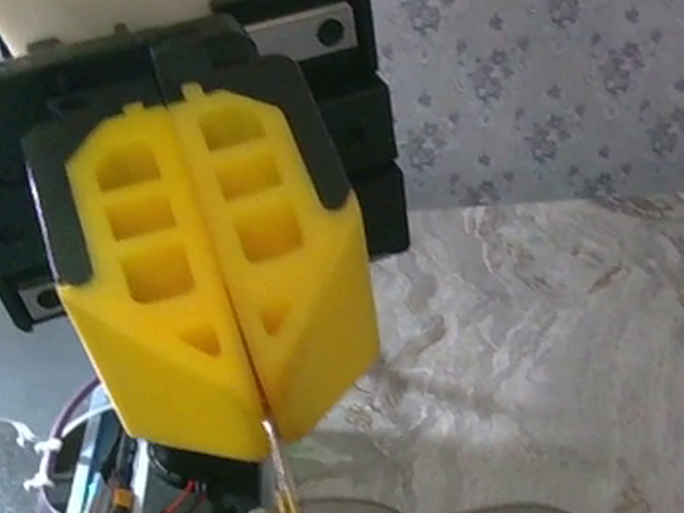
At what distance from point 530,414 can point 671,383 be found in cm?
10.4

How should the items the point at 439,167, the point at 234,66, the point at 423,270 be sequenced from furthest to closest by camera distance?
the point at 439,167, the point at 423,270, the point at 234,66

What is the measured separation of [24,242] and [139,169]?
0.047 m

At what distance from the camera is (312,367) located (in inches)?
4.72

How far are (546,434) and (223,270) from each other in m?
0.412

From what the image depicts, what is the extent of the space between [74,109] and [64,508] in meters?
0.380

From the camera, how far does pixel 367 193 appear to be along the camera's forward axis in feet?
0.622

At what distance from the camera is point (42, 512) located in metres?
0.464

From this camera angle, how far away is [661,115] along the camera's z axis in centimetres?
72.3

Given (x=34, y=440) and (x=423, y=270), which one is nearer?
(x=34, y=440)

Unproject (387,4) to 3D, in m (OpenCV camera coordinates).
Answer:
(0.037, -0.201, 0.646)

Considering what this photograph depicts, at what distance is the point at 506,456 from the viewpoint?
0.477 meters

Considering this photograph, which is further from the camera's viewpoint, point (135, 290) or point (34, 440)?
point (34, 440)

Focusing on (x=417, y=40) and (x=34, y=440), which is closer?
(x=34, y=440)

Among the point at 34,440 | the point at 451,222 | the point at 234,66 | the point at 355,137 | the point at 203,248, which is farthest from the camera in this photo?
the point at 451,222

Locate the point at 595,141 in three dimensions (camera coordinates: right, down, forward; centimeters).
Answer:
(23.8, -10.7, 73.4)

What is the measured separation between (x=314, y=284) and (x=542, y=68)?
61.7 centimetres

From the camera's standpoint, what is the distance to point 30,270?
18.0 centimetres

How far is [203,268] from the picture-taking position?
0.124 metres

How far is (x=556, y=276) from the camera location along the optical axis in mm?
617

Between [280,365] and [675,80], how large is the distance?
68.6 centimetres

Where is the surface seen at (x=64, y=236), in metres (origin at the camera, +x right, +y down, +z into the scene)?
(-0.045, -0.003, 0.128)

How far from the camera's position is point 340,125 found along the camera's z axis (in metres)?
0.183
